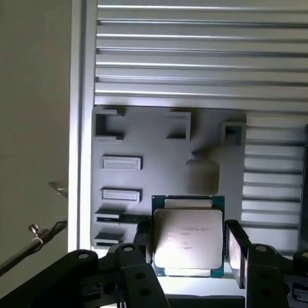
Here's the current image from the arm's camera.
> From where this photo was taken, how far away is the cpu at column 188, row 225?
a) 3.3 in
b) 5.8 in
b
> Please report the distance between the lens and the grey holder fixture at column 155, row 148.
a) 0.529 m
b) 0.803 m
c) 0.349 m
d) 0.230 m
c
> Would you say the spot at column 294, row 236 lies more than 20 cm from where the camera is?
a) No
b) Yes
b
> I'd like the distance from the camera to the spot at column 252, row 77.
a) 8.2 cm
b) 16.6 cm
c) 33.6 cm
c
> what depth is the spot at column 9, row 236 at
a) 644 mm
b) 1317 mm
b
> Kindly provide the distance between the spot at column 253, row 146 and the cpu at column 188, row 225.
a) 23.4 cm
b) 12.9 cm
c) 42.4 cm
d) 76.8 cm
a
